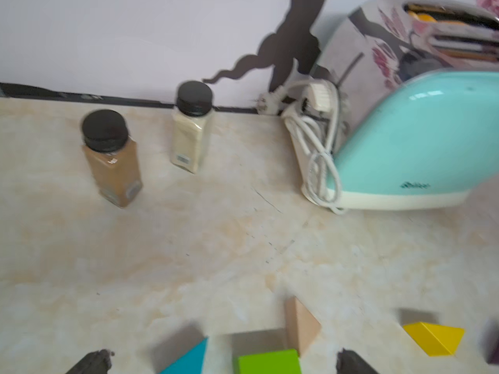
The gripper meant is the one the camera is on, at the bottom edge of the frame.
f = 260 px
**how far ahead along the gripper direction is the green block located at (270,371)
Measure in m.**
0.095 m.

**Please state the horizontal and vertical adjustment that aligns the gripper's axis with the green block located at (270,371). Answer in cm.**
Right by 5.0 cm, then down by 14.0 cm.

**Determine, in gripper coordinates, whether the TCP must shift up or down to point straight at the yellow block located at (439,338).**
Down.

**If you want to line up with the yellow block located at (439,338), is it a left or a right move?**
Right.

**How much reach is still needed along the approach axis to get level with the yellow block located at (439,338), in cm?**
13.8 cm.

